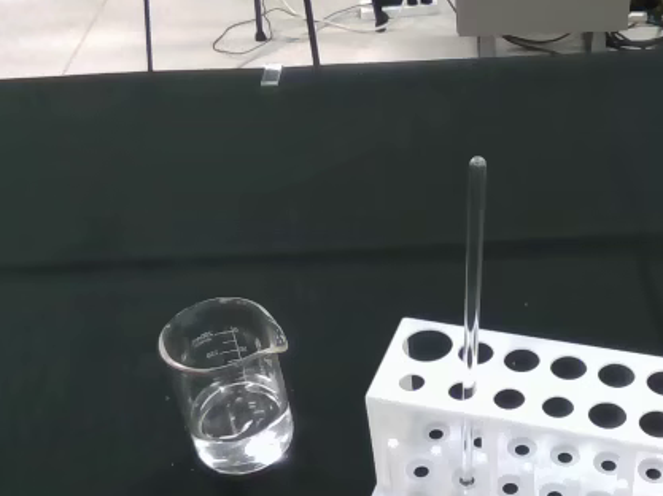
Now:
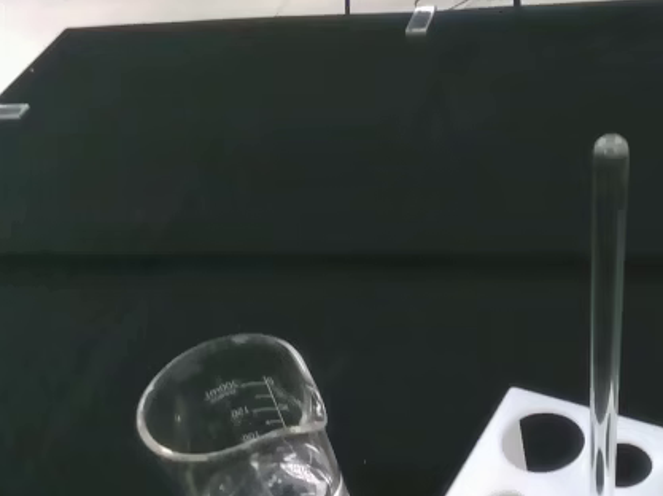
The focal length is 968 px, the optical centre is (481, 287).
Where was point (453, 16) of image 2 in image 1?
[296, 72]
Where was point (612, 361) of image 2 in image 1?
[478, 275]
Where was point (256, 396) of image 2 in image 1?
[224, 342]
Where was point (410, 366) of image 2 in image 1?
[313, 327]
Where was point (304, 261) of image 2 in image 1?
[216, 262]
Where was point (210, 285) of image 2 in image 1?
[144, 283]
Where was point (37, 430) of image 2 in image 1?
[31, 392]
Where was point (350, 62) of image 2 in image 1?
[220, 110]
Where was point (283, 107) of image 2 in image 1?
[171, 147]
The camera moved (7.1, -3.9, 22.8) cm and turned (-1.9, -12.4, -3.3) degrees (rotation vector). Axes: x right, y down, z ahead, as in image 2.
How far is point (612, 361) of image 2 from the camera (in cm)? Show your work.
Match in image 1: (478, 275)
Lens distortion: small
Corrected for the turn = (478, 275) rotated by (1.9, 12.4, 3.3) degrees = (692, 248)
Disparity in y = 248 − 361 = -113 px
Pixels from centre = 248 − 287 = -39 px
Depth = (focal length × move down − pixels from centre × move ahead) / disparity = (968 × (-3.9) − (-39) × 22.8) / (-113) = (-3775.2 − (-889.2)) / (-113) = -2886 / (-113) = 25.5 cm
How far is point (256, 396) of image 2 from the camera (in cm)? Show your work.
Match in image 1: (224, 342)
Lens distortion: small
Corrected for the turn = (224, 342) rotated by (1.9, 12.4, 3.3) degrees = (438, 300)
Disparity in x = 438 − 256 = 182 px
Pixels from centre = 438 − 481 = -43 px
Depth = (focal length × move right − pixels from centre × move ahead) / disparity = (968 × 7.1 − (-43) × 22.8) / 182 = (6872.8 − (-980.4)) / 182 = 7853.2 / 182 = 43.1 cm
